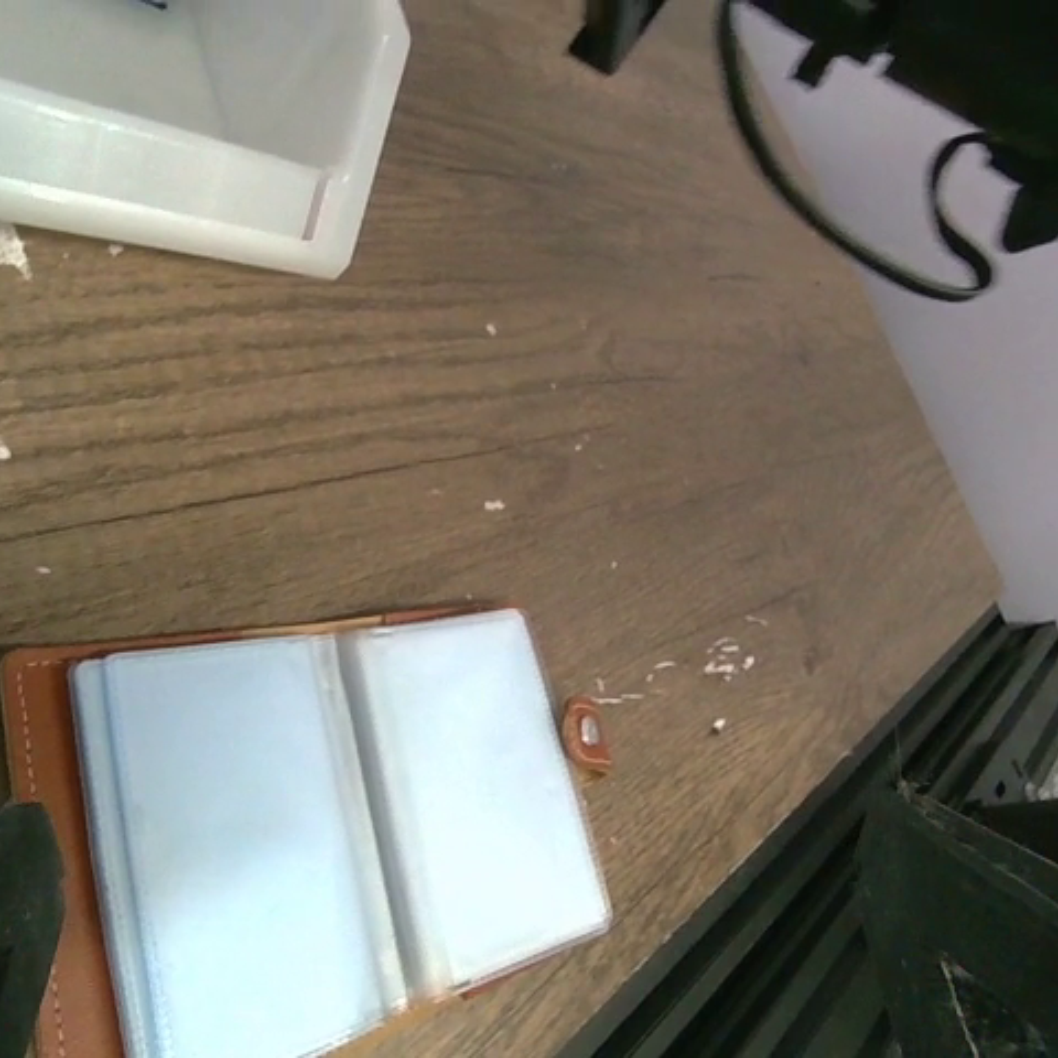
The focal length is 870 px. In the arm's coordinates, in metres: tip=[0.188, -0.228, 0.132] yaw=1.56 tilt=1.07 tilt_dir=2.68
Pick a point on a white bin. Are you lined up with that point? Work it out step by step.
White bin: at (65, 111)
Where the gripper would land if lowered straight down: (112, 910)
Offset right in the picture ≈ -0.052 m
Offset up in the picture ≈ 0.162 m
Picture right, in the arm's axes = (cos(yaw), sin(yaw)) = (cos(1.56), sin(1.56)) = (0.011, 1.000)
Picture up, in the arm's axes = (-sin(yaw), cos(yaw)) = (-1.000, 0.011)
Move = offset right · picture right + offset up · picture up = -0.052 · (0.011, 1.000) + 0.162 · (-1.000, 0.011) = (-0.163, -0.050) m
Target = tip + move = (0.188, -0.228) + (-0.163, -0.050) = (0.025, -0.278) m
Distance to move = √((-0.163)² + (-0.050)²) = 0.170 m
Lined up (within 0.02 m)? 0.170 ≥ 0.02, so no
